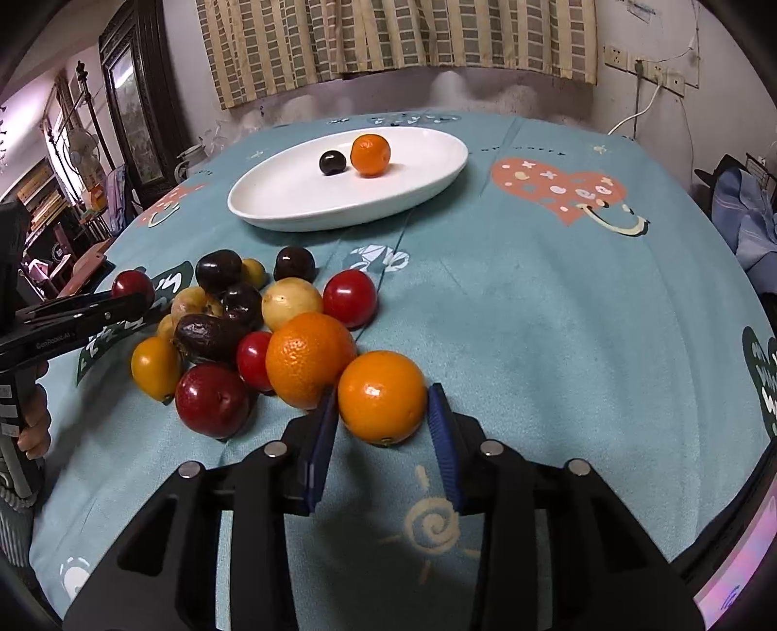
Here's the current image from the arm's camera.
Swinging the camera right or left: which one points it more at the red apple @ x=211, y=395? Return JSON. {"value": "left"}
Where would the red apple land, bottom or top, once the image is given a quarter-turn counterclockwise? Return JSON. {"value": "bottom"}
